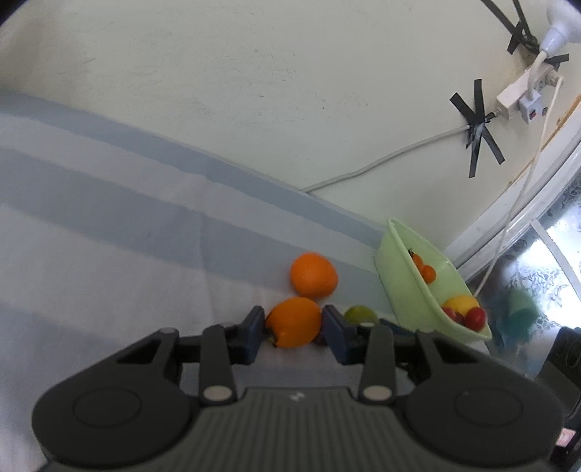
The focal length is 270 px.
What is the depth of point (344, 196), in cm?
40.3
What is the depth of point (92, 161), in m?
0.163
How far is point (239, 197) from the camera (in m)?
0.257
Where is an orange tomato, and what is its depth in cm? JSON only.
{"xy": [294, 321], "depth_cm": 14.6}
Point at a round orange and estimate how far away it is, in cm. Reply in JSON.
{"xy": [313, 275], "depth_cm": 19.2}
